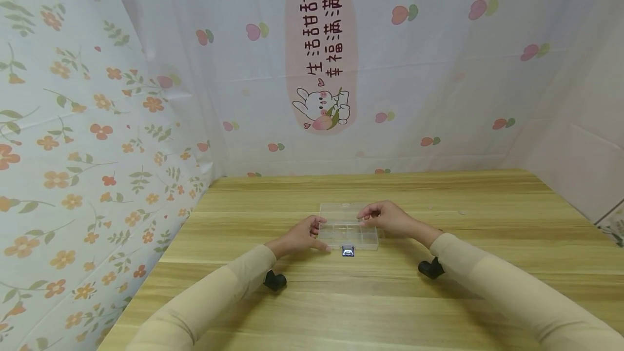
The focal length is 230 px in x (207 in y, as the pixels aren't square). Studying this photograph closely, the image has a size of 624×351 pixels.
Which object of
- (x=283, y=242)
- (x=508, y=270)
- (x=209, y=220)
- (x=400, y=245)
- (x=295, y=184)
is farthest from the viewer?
(x=295, y=184)

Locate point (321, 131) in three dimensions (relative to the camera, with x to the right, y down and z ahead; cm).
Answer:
(3.8, -13.9, 64.6)

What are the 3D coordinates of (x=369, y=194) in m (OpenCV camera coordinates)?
(0.178, 0.060, 0.668)

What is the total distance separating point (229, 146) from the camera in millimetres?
713

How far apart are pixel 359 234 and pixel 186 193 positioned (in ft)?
1.650

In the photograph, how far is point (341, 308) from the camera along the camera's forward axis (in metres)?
0.429

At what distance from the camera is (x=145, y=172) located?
534mm

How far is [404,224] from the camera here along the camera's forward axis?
44.1 centimetres

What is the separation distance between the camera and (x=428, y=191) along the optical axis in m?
0.653

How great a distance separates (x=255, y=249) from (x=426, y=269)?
1.064 feet

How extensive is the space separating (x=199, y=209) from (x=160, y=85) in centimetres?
37.8

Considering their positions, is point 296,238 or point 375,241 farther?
point 375,241

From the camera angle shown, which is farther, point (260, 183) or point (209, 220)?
point (260, 183)

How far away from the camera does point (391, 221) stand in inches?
17.95

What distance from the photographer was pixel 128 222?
51.1 centimetres

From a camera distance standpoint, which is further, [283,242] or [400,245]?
[400,245]

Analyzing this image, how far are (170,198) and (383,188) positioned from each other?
593mm

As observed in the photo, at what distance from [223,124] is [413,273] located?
2.074ft

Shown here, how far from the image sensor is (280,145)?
69.3cm

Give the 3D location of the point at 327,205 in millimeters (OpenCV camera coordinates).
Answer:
(51, 89, 621)

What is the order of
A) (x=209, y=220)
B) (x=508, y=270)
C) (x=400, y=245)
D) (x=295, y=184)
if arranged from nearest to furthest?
1. (x=508, y=270)
2. (x=400, y=245)
3. (x=209, y=220)
4. (x=295, y=184)

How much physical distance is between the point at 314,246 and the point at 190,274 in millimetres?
291

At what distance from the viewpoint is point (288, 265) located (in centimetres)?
50.9
